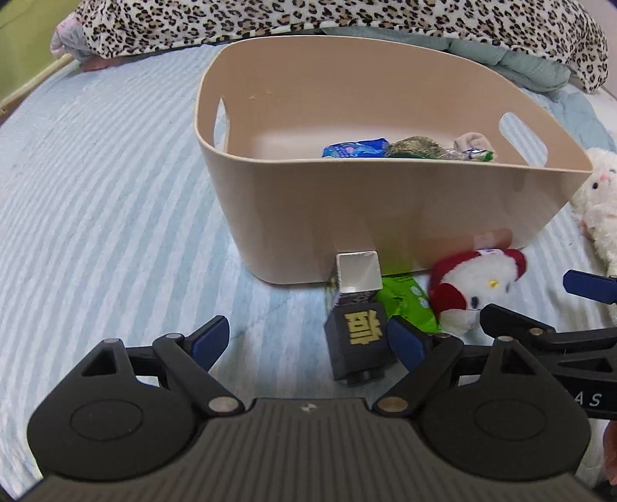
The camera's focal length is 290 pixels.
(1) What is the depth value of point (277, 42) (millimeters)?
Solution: Around 213 mm.
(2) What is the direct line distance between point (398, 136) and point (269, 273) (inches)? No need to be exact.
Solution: They're about 9 in apart.
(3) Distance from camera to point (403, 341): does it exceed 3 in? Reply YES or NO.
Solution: YES.
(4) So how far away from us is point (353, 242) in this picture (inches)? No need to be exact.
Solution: Maybe 6 in.
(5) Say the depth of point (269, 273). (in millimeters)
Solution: It's about 181 mm away.
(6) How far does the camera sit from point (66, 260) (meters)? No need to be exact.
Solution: It's 0.20 m away.
